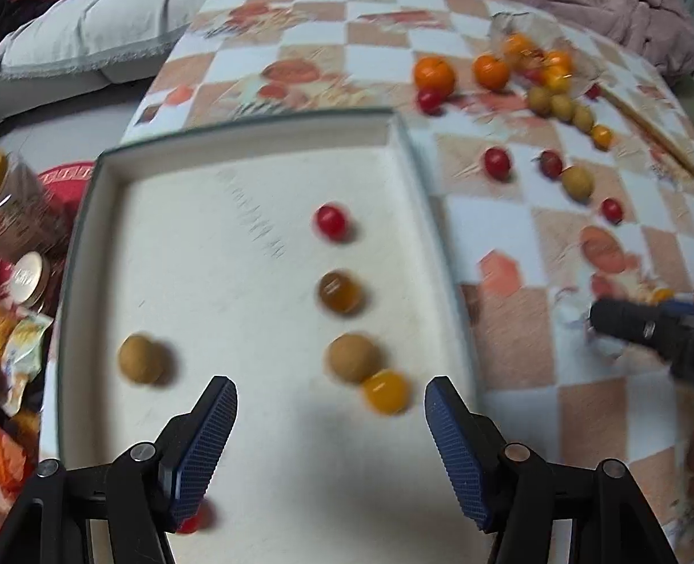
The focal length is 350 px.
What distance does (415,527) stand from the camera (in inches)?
5.72

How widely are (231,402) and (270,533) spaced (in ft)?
0.297

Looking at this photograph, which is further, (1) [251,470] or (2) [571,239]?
(2) [571,239]

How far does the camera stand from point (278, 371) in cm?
17.2

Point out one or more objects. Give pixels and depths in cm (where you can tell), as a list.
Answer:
- sofa (98, 14)
- red tomato (332, 223): 19.0 cm
- white tray (144, 174): 21.7 cm

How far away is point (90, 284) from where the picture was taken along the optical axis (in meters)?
0.174

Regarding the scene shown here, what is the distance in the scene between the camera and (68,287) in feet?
0.502

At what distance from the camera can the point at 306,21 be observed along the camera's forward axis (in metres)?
0.316

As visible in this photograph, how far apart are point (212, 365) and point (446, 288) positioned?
4.93 inches

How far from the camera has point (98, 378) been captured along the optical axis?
16.2 cm

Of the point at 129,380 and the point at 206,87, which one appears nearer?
the point at 129,380

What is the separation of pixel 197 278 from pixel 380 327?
10.6 cm

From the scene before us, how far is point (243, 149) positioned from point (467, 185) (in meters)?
0.156

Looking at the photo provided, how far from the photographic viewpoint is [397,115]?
0.209m

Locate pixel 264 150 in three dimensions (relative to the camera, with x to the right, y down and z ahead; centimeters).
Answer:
(-5.5, -9.0, 22.4)

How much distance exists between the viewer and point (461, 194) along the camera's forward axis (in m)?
0.227

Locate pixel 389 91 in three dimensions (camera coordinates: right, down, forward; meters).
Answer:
(0.037, -0.161, 0.267)

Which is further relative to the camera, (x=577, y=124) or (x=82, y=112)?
(x=82, y=112)
